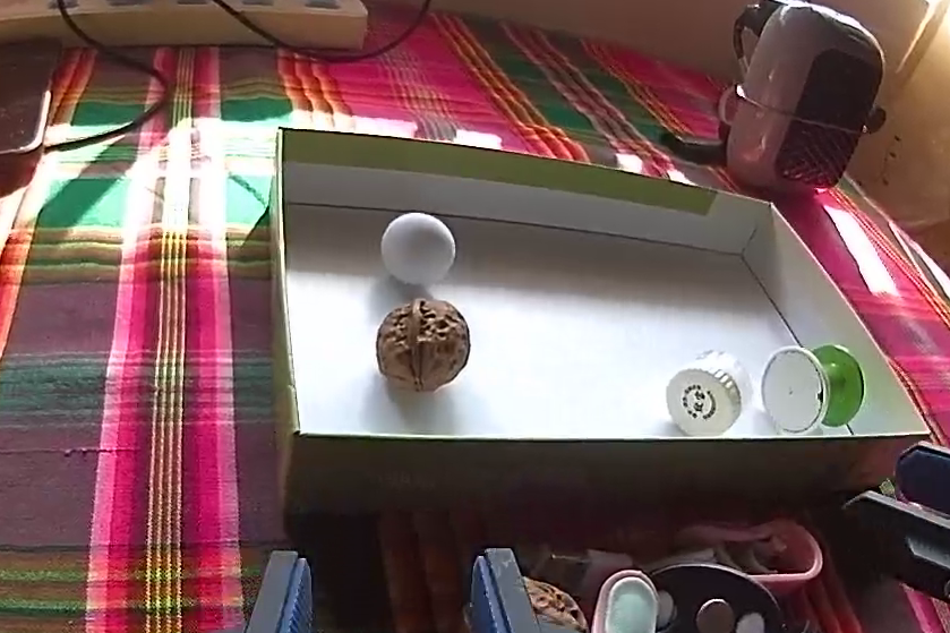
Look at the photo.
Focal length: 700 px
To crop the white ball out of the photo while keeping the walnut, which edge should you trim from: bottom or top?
top
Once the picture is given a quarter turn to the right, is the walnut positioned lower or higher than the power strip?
lower
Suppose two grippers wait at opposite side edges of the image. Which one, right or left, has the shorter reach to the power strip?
left
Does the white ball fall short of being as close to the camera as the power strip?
no
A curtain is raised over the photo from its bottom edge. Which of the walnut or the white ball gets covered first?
the walnut
